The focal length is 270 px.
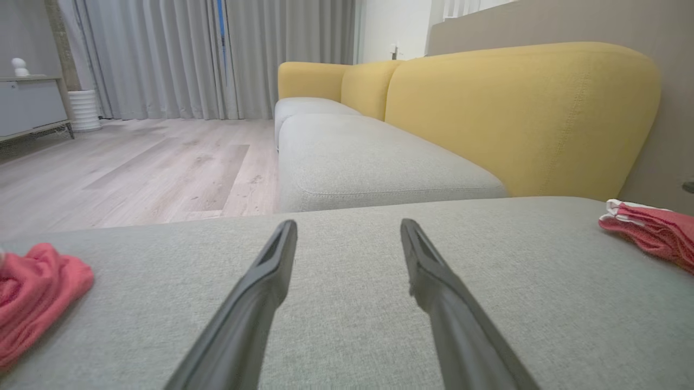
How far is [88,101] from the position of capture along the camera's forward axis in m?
2.287

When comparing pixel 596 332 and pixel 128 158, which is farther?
pixel 128 158

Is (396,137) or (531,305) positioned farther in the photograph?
(396,137)

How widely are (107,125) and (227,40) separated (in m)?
1.573

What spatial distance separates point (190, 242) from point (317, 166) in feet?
1.274

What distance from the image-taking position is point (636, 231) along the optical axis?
1.047ft

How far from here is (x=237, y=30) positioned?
2.944 meters

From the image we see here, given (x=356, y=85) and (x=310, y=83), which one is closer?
(x=356, y=85)

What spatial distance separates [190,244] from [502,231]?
37.8 cm

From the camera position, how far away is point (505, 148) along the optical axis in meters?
0.731

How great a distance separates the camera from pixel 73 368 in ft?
0.515

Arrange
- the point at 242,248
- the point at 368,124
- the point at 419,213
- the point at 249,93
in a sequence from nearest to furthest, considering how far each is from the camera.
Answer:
the point at 242,248 < the point at 419,213 < the point at 368,124 < the point at 249,93

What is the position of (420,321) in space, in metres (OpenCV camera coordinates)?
(0.056, 0.088, 0.202)

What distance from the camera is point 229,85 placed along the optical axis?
3.151 metres

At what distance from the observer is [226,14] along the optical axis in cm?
285.2

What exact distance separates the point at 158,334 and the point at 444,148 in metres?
1.009

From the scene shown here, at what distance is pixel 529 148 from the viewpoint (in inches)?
26.01

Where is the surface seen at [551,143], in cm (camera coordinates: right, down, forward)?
(48.4, -15.2, 61.8)

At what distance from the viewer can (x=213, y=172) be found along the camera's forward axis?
156.1 centimetres

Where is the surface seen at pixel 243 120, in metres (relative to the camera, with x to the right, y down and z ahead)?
(-1.284, -1.065, 3.243)

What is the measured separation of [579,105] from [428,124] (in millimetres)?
593

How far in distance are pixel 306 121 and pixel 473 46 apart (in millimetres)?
905

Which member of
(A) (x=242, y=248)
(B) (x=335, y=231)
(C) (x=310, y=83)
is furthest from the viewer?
(C) (x=310, y=83)
